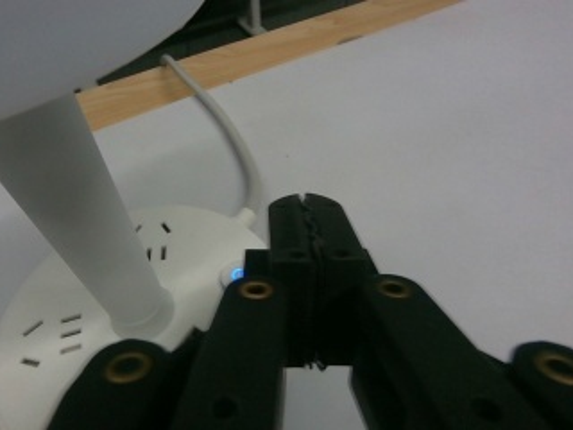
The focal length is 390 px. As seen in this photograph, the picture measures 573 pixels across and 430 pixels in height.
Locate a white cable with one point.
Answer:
(242,151)

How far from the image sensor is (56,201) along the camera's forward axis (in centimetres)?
8.7

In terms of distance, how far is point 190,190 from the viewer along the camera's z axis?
0.233 metres

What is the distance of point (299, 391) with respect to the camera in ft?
0.519

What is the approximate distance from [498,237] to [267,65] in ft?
0.764

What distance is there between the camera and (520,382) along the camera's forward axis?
5.5 centimetres

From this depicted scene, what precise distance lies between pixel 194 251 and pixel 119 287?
4.9 cm

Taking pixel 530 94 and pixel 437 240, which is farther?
pixel 530 94

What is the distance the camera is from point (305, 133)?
268mm

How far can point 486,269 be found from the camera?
0.196 metres

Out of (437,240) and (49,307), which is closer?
(49,307)

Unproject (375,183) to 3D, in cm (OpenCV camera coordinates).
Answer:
(5.3, -1.9, 23.6)

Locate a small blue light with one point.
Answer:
(237, 275)

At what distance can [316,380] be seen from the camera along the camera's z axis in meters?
0.161

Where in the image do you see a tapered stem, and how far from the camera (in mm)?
(83,215), 94 mm

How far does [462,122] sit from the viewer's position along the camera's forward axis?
0.898ft

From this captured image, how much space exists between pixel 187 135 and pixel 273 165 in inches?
2.68

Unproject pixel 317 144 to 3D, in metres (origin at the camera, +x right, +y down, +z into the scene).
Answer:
(0.020, -0.047, 0.260)

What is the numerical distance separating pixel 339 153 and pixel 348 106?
2.06 inches

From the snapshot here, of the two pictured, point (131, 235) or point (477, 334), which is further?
point (477, 334)
